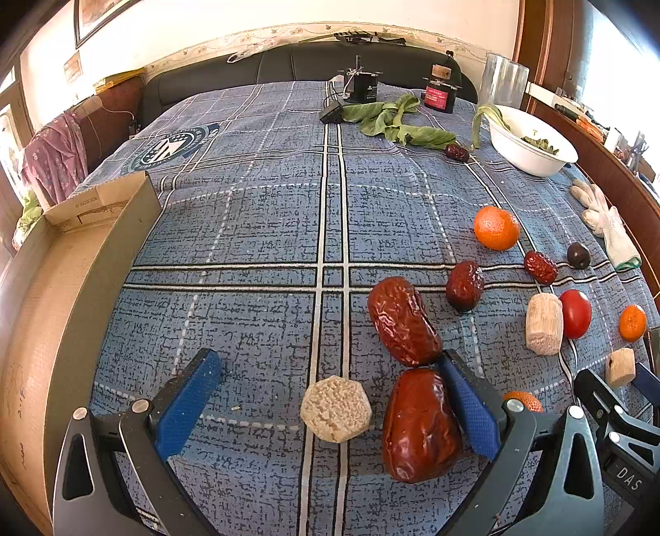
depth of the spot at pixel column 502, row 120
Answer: 0.247 m
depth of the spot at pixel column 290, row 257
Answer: 0.147 m
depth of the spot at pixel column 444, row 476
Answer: 0.075 m
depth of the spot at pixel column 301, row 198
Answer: 0.179 m
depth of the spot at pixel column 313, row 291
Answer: 0.134 m
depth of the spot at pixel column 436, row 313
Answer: 0.125 m
